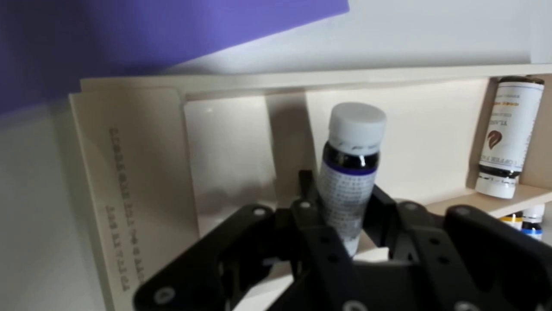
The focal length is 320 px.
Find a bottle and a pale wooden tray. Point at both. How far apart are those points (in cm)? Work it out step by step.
Bottle: at (347, 186), depth ≈ 13.0 cm
Pale wooden tray: at (258, 82), depth ≈ 12.9 cm
Gap across the image ≈ 5.6 cm
Depth gap = 13.0 - 12.9 = 0.1 cm
Distance = sqrt(gap across the image^2 + depth gap^2) = sqrt(5.6^2 + 0.1^2) = 5.6 cm
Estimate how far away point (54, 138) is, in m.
0.128
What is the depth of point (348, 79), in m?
0.149
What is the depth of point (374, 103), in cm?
18.3
